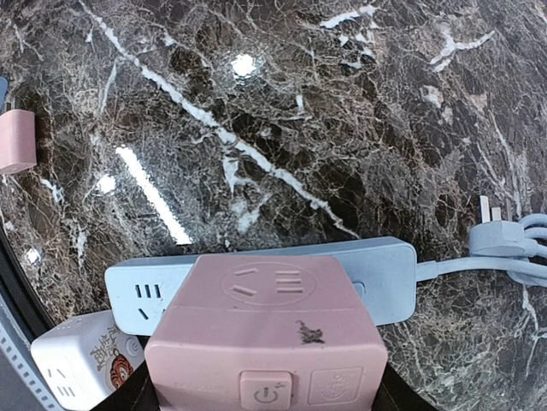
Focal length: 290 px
Q1. How far off is the point at [444, 294] from the point at [285, 53]? (Unit: metres) Leave out the unit.
A1. 0.18

Q2. Tell me how far into the scene the point at [392, 265] sits, measured from the camera. (Unit: metres) Leave out the unit.
A2. 0.13

Q3. Work out how far the point at [395, 267] is from the camera's viewpoint. (Unit: metres) Leave out the unit.
A3. 0.13

Q4. How far apart are the point at [392, 265] and the point at [173, 101] in real space, point to point? (Unit: metres) Leave out the unit.
A4. 0.15

Q5. What depth does the camera see the point at [222, 135] at? (Unit: metres) Leave out the unit.
A5. 0.16

Q6. What's the range from the camera to the point at [141, 17]? (Unit: metres) Leave out the unit.
A6. 0.16

Q7. i need the depth for the point at [173, 101]
(Unit: metres) Leave out the unit.
A7. 0.16

Q8. Report the depth value at the point at [444, 294]. (Unit: metres) Leave out the unit.
A8. 0.16

